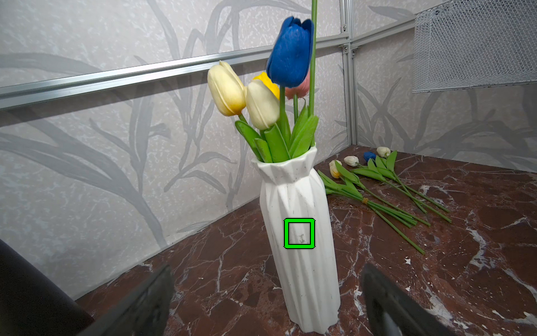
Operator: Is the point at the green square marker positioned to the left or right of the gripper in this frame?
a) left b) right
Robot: b
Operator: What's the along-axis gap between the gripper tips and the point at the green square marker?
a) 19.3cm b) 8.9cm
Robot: b
